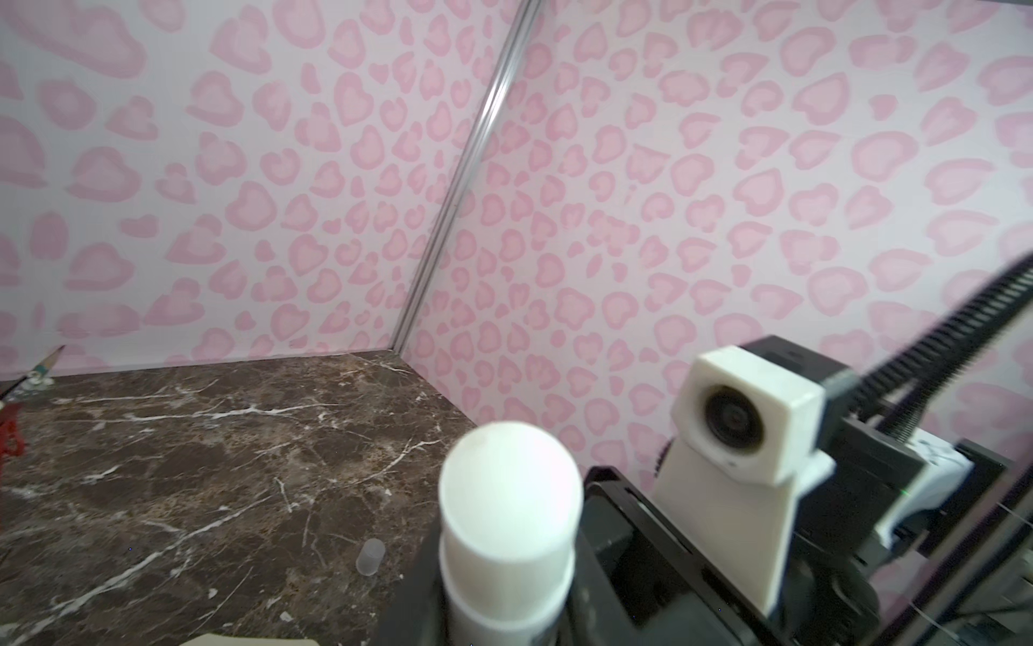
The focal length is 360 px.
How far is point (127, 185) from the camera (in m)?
0.447
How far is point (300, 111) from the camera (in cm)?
56.1
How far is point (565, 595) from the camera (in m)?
0.067
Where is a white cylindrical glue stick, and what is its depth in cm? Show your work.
Pixel: (511, 494)
Edges: (441, 533), (575, 533)
Size in pixels = 575 - 441 = 134 px
Actual size ≈ 2.1 cm
Distance = focal length * actual size / size in pixels = 360 * 2.1 / 134 = 5.6 cm
